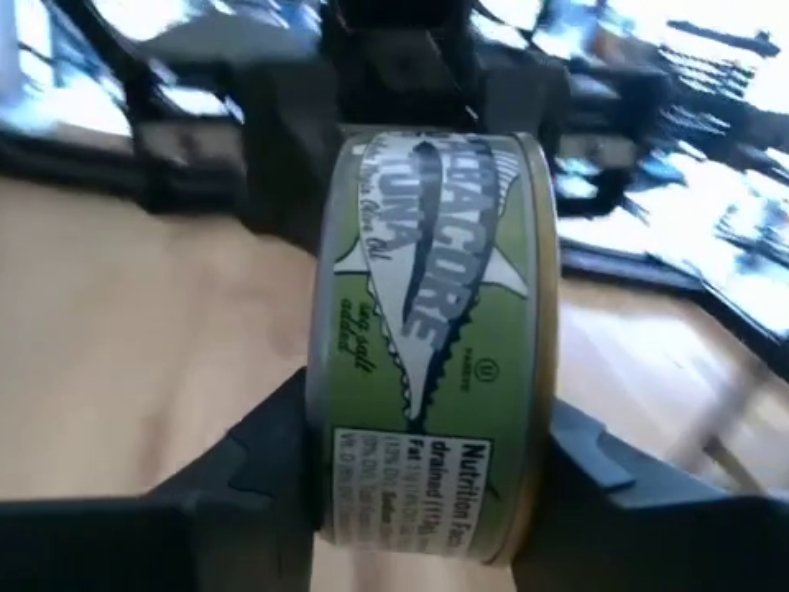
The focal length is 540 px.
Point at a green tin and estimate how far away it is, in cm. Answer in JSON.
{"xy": [438, 329], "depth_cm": 7.5}
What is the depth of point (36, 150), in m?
0.488
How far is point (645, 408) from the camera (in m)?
0.393
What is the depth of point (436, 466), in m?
0.077
